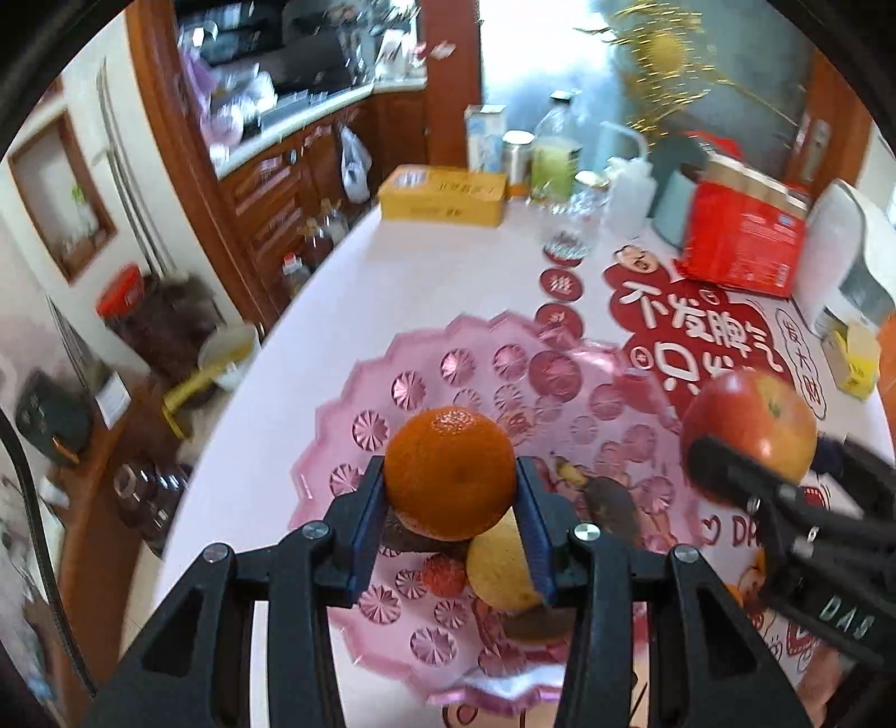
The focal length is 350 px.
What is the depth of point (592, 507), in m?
0.214
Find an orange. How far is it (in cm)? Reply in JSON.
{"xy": [449, 471], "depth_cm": 10.0}
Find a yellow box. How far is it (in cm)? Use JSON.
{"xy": [415, 193], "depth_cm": 44.4}
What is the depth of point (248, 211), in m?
0.985
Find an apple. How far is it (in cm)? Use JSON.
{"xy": [726, 410], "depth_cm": 9.9}
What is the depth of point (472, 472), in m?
0.101
